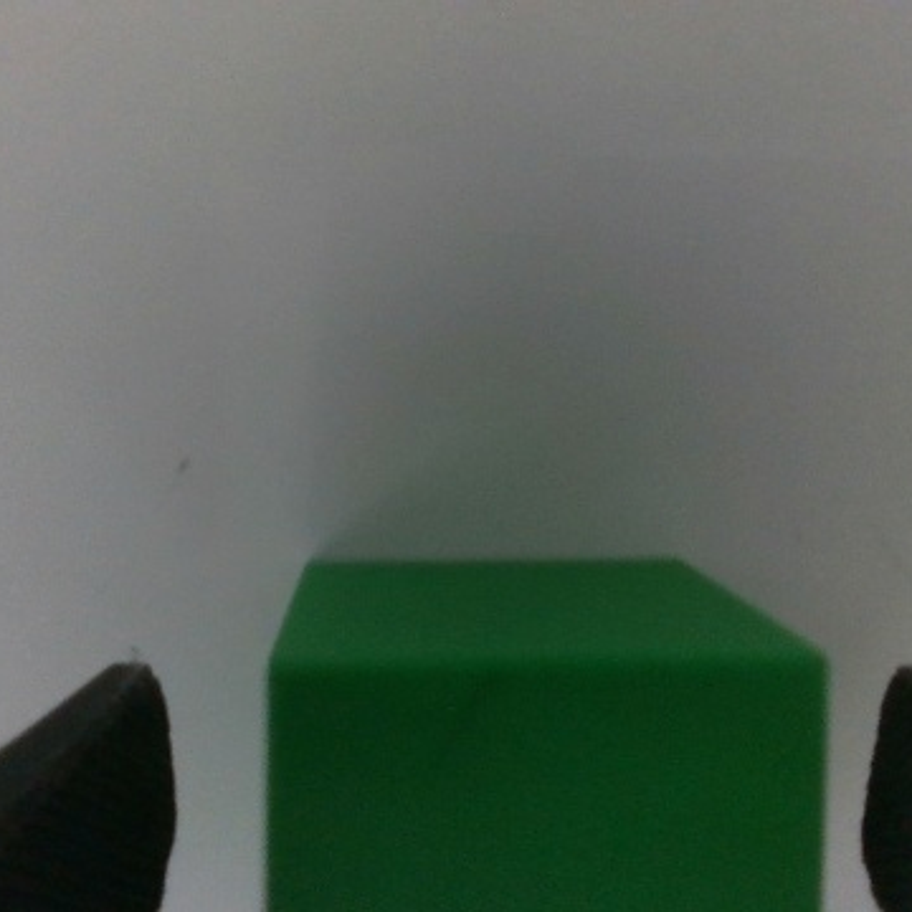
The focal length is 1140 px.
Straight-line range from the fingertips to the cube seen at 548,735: 0.2 inches.
